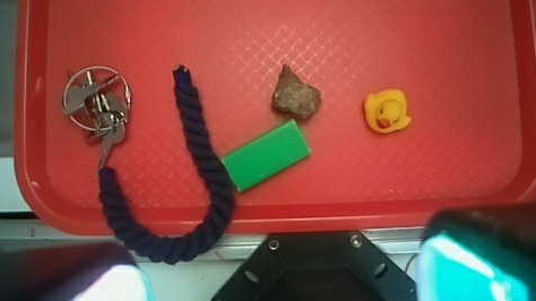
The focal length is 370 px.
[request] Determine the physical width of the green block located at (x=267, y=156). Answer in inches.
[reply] about 1.2 inches
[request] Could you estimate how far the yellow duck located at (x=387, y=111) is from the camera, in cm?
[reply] about 28.9 centimetres
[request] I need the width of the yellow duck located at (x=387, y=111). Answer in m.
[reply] about 0.033 metres
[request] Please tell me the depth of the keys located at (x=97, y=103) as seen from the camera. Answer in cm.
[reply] about 28.7 centimetres
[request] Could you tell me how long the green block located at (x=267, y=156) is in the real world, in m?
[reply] about 0.063 metres
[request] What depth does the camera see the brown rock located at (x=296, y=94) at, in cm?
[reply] about 28.3 centimetres
